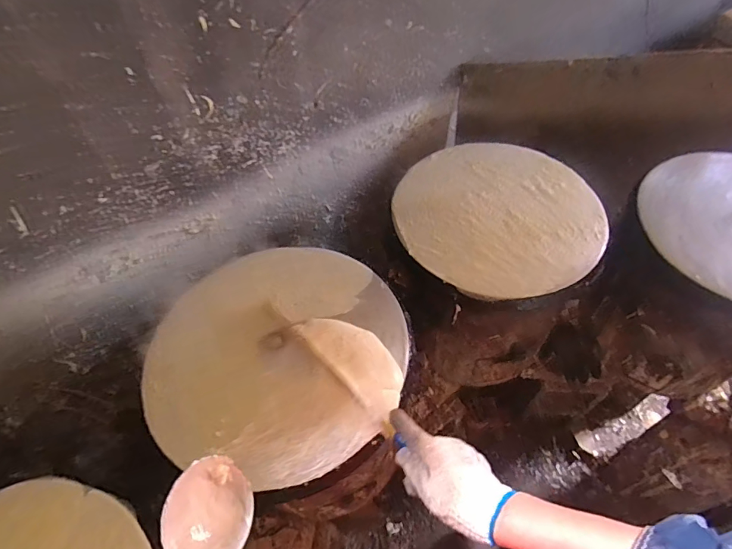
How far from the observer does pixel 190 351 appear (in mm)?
655

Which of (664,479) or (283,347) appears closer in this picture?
(283,347)

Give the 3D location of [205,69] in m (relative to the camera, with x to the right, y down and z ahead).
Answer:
(-0.238, -0.306, 0.663)

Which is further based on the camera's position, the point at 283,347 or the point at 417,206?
the point at 417,206

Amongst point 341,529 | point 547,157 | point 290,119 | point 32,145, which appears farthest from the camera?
point 341,529

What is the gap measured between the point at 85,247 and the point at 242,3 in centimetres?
46.8

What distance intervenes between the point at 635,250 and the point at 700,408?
489 mm

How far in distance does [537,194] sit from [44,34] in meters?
0.784

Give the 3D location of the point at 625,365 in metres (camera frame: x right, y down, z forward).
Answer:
(0.620, 0.218, 1.003)

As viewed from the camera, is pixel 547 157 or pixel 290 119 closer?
pixel 290 119

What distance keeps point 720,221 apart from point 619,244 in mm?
173

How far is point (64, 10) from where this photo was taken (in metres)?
0.539

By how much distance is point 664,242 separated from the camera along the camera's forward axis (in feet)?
2.471

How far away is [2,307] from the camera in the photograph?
2.468 ft

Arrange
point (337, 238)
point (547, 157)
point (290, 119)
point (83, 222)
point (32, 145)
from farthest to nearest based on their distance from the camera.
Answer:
point (337, 238) → point (547, 157) → point (290, 119) → point (83, 222) → point (32, 145)

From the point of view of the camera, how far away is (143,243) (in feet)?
2.662

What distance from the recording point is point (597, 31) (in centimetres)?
106.8

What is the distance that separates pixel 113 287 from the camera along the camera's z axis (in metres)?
0.847

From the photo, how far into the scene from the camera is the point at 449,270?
2.387 ft

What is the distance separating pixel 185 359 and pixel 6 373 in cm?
46.6

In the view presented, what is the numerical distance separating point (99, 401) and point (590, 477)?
1439 mm

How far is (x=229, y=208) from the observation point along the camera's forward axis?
86.7cm

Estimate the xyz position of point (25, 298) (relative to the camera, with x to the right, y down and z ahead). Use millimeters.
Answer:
(-566, 39, 762)
